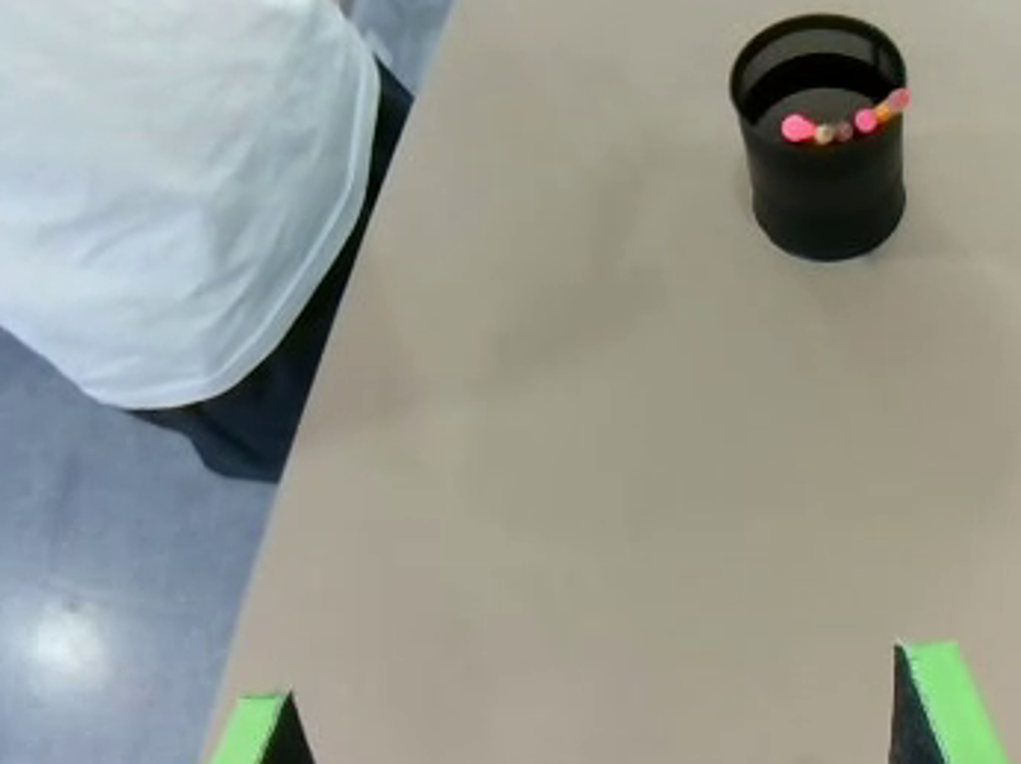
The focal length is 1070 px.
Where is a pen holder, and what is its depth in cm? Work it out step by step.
Location: (827, 202)
Edges: (818, 16), (818, 258)
Apparent size = 258 - 16 = 242 px
True size ≈ 12.4 cm
Depth = focal length * true size / apparent size = 1070 * 12.4 / 242 = 54.8 cm
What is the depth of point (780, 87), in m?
0.52
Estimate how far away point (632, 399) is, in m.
0.54
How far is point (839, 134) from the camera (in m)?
0.45
